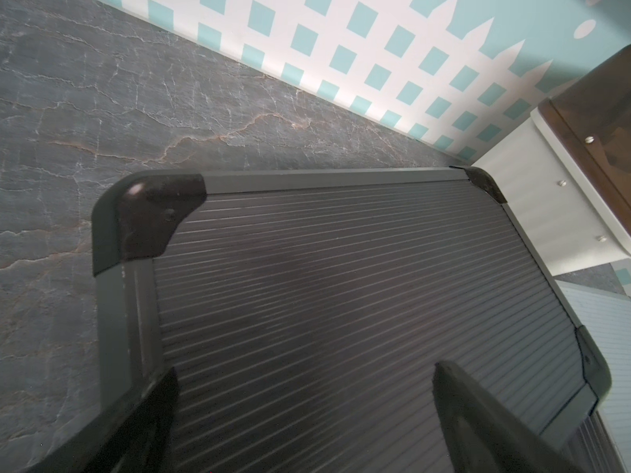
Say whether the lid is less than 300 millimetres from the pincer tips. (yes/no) No
